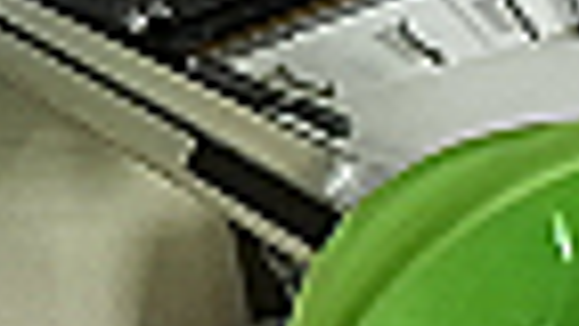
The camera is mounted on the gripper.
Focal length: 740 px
- Are the camera and the spot at (134, 232) separated by more than 0.6 metres? Reply YES or NO.
- YES.
- Which of these is closer to the viewer: the spot at (85, 215) or the spot at (191, 126)?
- Of the spot at (85, 215) and the spot at (191, 126), the lower depth value goes to the spot at (191, 126).
- How much distance separates the camera from the spot at (452, 297)? [meters]
- The image puts the spot at (452, 297) at a depth of 0.221 metres.
- Give me the range from the camera to the spot at (12, 215). [meters]
- Along the camera's viewing axis, the spot at (12, 215) is 1.182 metres out.
- What distance is the spot at (493, 256) from the camera at? [meters]
- Relative to the camera, the spot at (493, 256) sits at a depth of 0.221 metres.
- Depth estimate for the spot at (395, 4), please. [meters]
- From the viewpoint of this photo, the spot at (395, 4) is 1.279 metres away.
